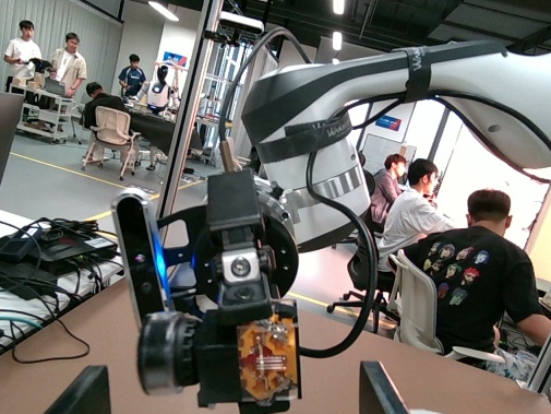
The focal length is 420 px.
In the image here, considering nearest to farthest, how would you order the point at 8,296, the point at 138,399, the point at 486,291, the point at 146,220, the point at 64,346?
the point at 146,220, the point at 138,399, the point at 64,346, the point at 8,296, the point at 486,291

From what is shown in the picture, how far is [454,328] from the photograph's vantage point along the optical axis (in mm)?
1937

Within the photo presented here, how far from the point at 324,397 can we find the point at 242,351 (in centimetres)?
75.5

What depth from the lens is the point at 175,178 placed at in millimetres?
1266

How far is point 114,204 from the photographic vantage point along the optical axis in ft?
0.952

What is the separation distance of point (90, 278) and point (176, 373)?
3.190ft

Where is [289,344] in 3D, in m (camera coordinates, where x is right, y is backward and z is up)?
(0.008, -0.230, -0.075)

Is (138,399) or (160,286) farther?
(138,399)

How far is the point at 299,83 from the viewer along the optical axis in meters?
0.391

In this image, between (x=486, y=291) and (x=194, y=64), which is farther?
(x=486, y=291)

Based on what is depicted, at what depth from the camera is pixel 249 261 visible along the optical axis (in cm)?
24.9

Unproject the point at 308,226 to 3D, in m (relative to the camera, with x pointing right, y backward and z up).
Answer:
(0.033, -0.431, -0.020)

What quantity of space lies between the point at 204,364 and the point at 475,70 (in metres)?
0.347

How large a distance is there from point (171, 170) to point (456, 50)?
988 millimetres

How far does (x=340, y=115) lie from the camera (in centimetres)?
40.4

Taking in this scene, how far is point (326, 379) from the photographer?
96.9 cm

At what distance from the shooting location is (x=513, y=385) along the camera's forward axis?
1.224m

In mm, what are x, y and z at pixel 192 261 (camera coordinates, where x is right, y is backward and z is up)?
(-61, -307, -40)

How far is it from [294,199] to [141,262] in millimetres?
177

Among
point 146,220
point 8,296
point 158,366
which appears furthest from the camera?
point 8,296

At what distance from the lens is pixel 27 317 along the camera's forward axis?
2.851 ft

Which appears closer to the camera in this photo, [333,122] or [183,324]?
[183,324]

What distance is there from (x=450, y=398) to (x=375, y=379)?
1.085 m
